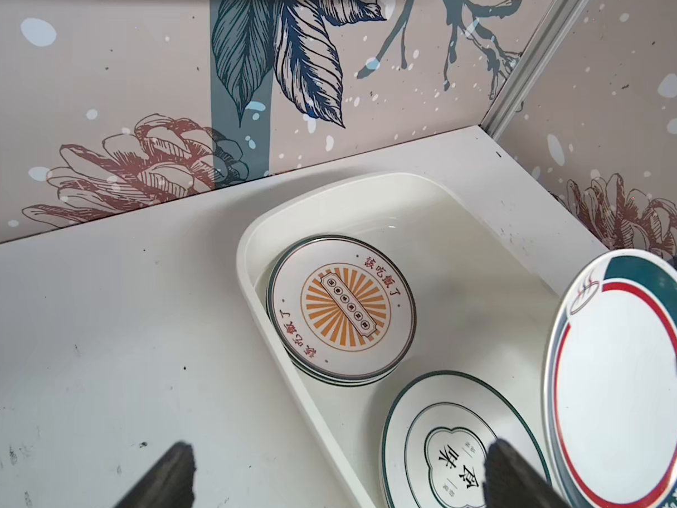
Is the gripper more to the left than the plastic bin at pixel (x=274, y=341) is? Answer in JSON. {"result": false}
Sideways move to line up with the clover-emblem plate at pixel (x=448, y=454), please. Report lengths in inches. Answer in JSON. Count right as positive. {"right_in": 4.7}
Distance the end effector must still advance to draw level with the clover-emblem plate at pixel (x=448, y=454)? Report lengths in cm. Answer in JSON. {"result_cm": 19.5}
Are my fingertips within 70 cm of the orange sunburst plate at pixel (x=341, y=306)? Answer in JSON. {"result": true}
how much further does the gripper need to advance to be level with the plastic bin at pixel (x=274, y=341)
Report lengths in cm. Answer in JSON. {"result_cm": 19.7}
